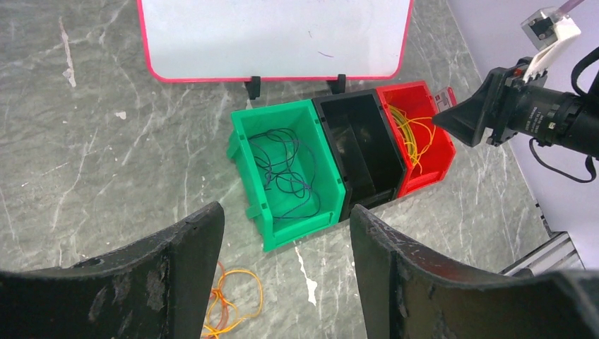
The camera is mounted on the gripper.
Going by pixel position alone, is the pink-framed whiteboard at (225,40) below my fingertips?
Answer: No.
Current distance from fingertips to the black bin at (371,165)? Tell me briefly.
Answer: It measures 40.1 cm.
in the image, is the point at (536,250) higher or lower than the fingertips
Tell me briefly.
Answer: The point at (536,250) is lower in the image.
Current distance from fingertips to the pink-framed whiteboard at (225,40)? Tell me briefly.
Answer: It measures 35.8 cm.
